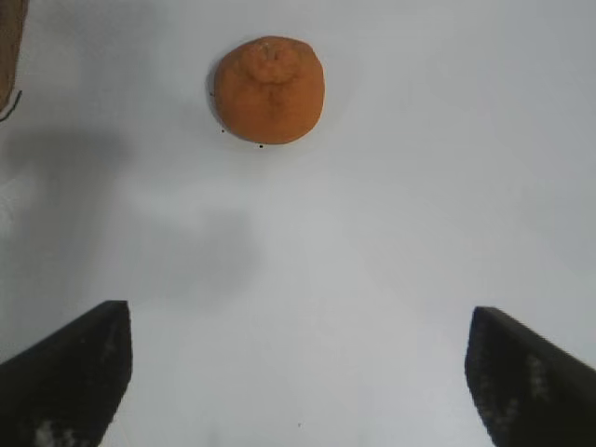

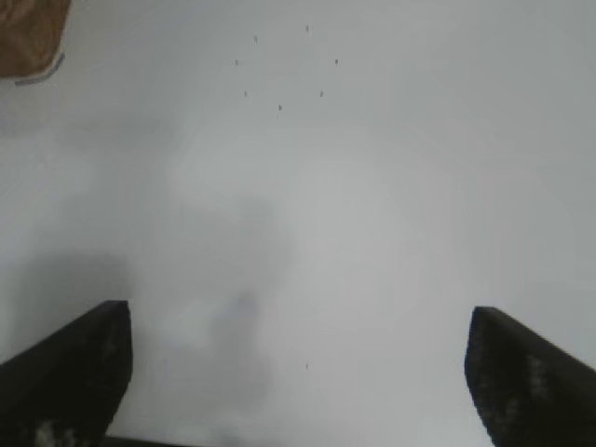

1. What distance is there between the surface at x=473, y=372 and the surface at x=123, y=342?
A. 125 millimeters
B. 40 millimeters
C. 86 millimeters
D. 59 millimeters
C. 86 millimeters
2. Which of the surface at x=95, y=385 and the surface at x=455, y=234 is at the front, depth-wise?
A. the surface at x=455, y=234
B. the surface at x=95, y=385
B. the surface at x=95, y=385
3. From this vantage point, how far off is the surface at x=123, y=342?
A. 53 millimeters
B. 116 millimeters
B. 116 millimeters
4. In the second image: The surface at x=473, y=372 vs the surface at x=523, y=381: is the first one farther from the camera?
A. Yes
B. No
A. Yes
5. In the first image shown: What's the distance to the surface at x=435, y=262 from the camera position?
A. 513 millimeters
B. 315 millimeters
B. 315 millimeters
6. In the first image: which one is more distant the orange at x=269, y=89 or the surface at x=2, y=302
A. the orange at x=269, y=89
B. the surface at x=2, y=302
B. the surface at x=2, y=302
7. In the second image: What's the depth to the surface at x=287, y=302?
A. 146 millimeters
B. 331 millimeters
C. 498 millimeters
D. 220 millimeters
B. 331 millimeters
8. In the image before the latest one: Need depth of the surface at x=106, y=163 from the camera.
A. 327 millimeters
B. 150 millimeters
A. 327 millimeters
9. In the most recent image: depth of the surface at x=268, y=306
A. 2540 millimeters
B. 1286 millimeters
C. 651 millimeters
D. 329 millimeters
D. 329 millimeters
